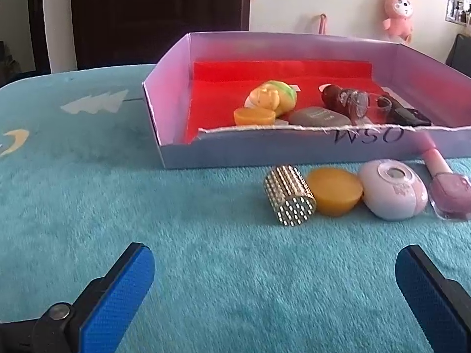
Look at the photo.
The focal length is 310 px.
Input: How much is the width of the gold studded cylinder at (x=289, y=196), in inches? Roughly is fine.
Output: I'd put it at 1 in.
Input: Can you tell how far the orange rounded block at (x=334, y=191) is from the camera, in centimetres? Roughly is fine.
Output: It's 19 cm away.
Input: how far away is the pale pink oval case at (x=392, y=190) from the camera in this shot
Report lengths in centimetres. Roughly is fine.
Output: 18 cm or so.
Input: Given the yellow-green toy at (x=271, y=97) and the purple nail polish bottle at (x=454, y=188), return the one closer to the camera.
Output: The purple nail polish bottle is nearer.
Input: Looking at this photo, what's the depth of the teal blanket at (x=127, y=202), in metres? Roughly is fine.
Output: Roughly 0.19 m from the viewpoint.
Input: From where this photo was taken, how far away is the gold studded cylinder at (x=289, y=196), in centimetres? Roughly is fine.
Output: About 17 cm from the camera.
